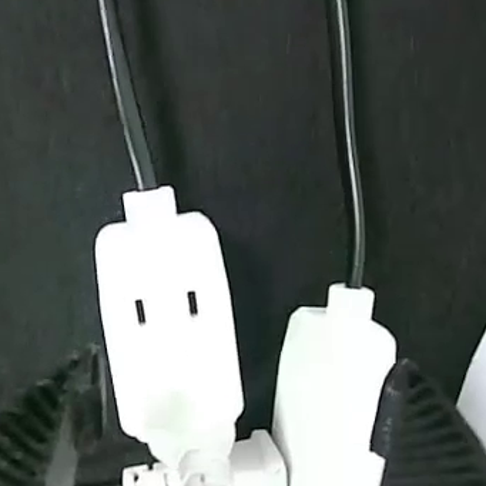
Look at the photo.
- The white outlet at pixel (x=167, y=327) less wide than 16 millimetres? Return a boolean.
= false
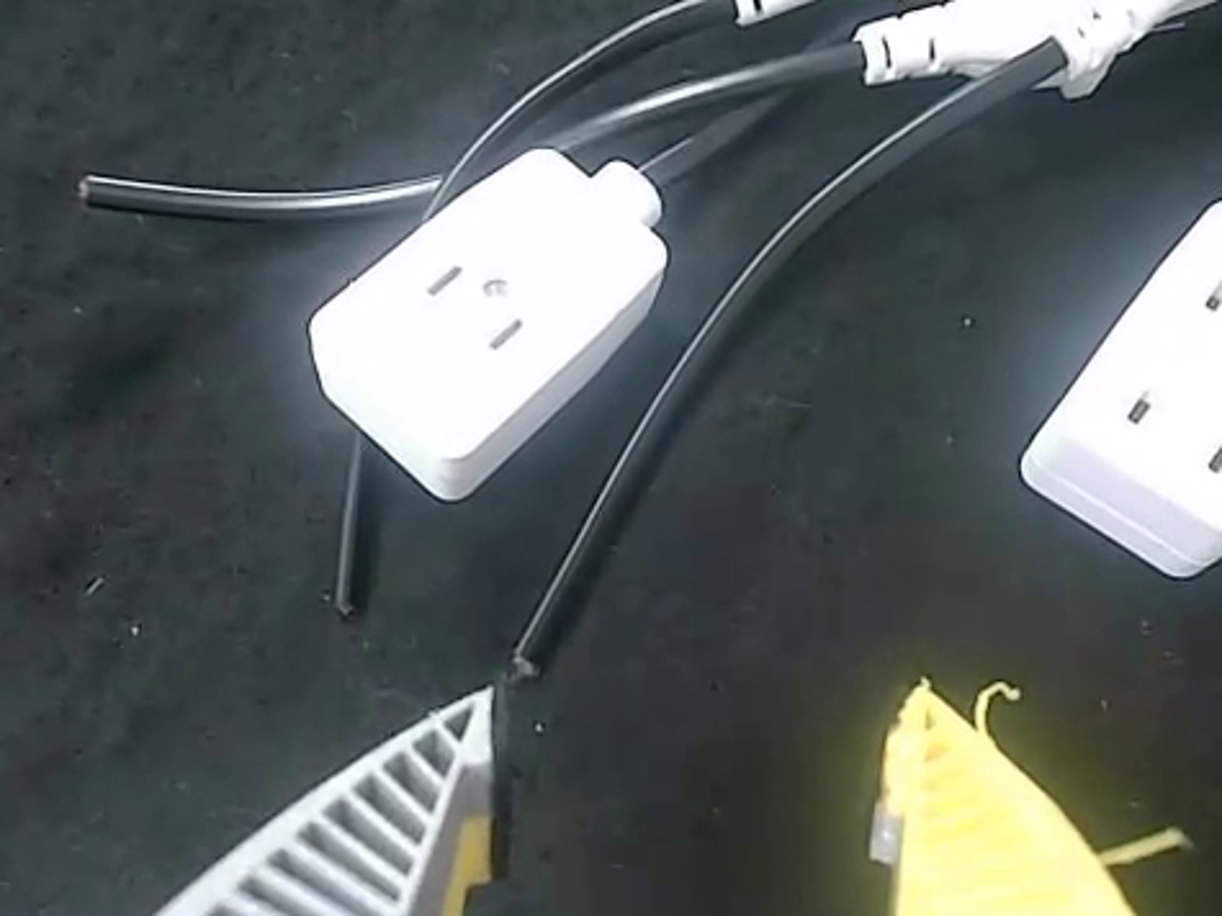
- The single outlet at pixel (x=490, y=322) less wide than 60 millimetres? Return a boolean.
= true
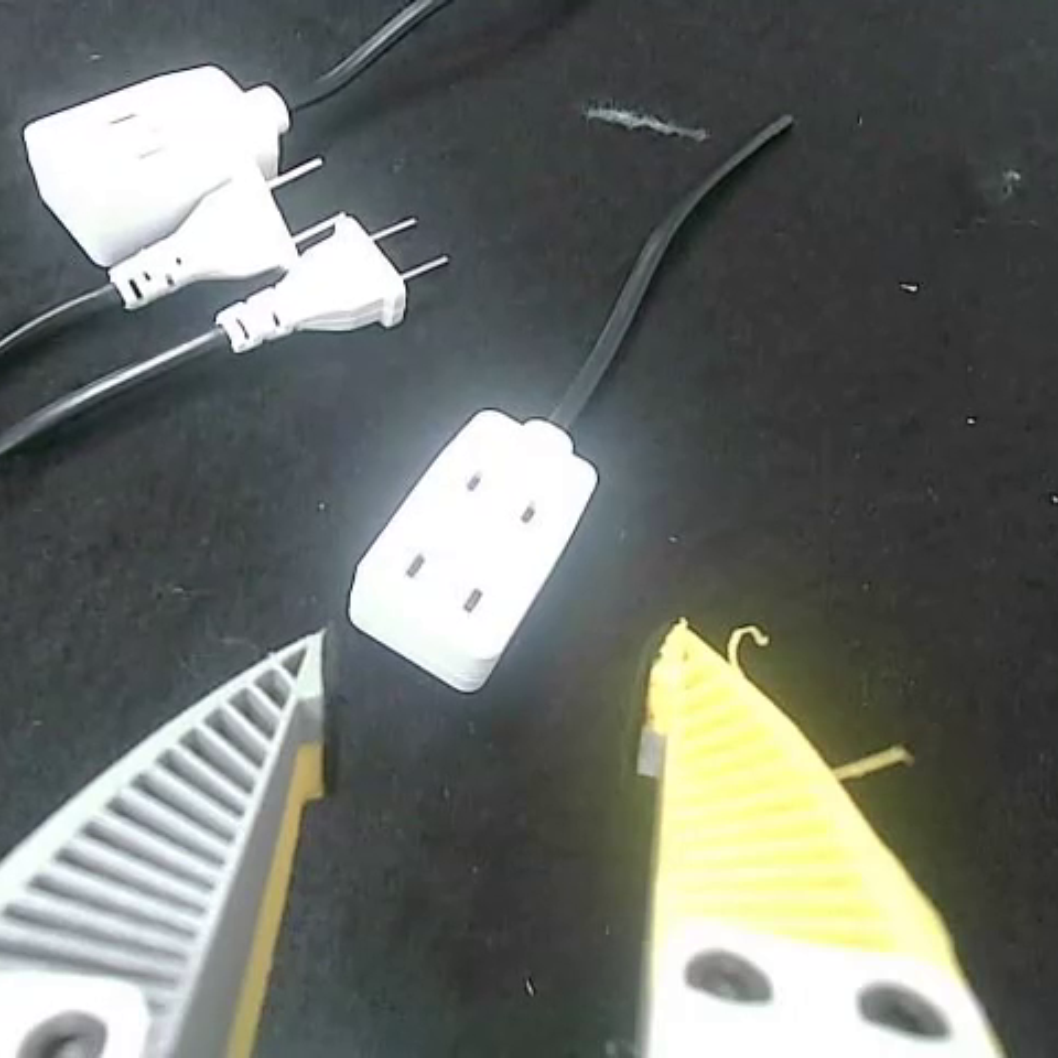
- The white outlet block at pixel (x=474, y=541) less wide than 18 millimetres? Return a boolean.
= false
